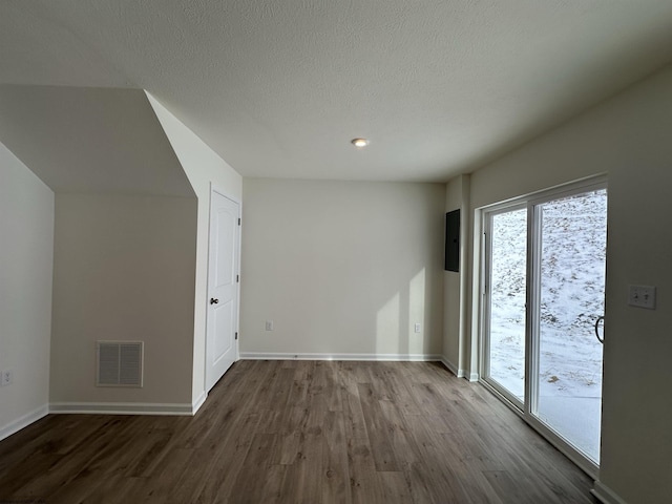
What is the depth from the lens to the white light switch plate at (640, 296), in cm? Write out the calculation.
Edges: (628, 297), (655, 297)
True size across the line of sight: about 14.2 cm
Size in the image = 655 - 628 = 27 px
Focal length: about 300 px
Depth = focal length * true size / size in the image = 300 * 14.2 / 27 = 157.8 cm
